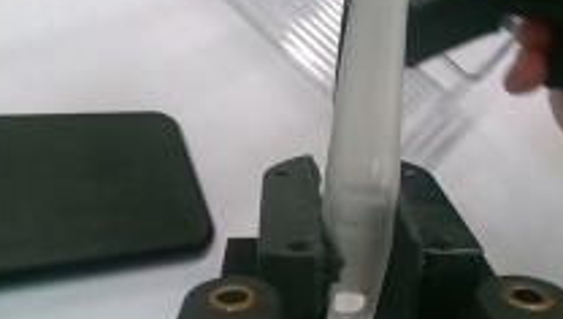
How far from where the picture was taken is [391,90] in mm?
84

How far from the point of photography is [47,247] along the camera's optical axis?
23.1cm

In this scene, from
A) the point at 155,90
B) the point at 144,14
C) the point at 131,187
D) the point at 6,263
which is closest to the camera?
the point at 6,263

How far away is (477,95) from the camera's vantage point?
17.26 inches

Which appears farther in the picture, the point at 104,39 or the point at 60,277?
the point at 104,39

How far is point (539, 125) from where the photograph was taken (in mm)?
452

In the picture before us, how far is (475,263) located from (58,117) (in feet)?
0.761

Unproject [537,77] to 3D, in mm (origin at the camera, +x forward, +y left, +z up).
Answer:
(213, -92, 29)

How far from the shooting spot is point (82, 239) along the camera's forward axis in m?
0.239

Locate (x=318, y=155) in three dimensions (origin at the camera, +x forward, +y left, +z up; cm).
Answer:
(33.6, -2.1, 0.2)

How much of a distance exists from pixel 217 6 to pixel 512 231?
0.767ft

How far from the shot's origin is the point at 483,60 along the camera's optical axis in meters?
0.464

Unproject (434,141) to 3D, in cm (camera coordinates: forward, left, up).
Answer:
(38.7, -10.0, 1.1)

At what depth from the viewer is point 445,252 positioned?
76 millimetres

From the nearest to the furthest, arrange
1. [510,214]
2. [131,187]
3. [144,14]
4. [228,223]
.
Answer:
1. [131,187]
2. [228,223]
3. [144,14]
4. [510,214]

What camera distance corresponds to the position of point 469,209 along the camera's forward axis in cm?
36.5

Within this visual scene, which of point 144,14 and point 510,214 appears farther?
point 510,214

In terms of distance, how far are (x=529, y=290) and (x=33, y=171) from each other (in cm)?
22.1

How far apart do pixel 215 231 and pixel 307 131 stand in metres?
0.100

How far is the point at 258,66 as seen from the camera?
14.07 inches

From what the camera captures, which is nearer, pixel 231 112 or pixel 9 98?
pixel 9 98

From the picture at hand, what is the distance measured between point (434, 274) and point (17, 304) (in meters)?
0.194

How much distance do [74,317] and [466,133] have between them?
28.7cm
